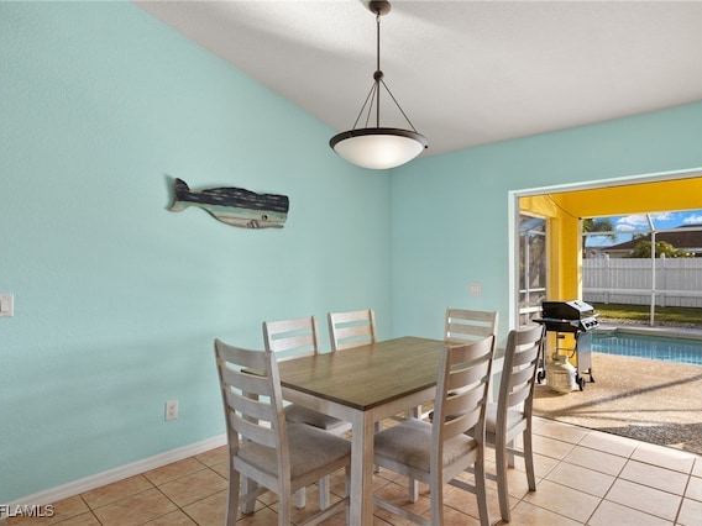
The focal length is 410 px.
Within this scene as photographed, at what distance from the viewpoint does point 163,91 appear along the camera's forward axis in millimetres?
2746

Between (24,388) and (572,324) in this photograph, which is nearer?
(24,388)

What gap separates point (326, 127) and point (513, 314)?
235cm

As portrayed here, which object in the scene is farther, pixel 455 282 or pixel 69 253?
pixel 455 282

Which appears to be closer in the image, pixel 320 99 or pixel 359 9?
pixel 359 9

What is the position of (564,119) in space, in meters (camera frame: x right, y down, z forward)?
(1.59, -1.07, 3.04)

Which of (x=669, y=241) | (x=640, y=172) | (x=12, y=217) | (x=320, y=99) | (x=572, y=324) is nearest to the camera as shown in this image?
(x=12, y=217)

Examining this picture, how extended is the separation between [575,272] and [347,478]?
479cm

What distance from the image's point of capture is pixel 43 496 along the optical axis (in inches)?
89.2

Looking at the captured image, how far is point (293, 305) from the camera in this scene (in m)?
3.50

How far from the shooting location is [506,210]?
11.6ft

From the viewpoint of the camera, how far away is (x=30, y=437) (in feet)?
7.37

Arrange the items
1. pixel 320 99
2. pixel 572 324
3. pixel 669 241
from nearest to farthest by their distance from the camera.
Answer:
pixel 320 99
pixel 572 324
pixel 669 241

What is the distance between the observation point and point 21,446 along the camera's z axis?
7.28 feet

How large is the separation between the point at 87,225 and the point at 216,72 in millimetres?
1402

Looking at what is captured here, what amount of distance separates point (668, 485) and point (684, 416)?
1.52m

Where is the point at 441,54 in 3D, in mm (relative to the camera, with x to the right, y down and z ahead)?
(558, -1273, 2516)

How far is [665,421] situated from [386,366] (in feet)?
9.02

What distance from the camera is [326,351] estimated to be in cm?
374

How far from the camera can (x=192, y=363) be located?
114 inches

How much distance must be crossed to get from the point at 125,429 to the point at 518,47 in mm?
3239

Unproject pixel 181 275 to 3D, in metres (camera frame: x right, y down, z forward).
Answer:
(-1.14, 0.09, 2.83)

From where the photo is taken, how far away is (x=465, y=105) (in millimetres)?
3074
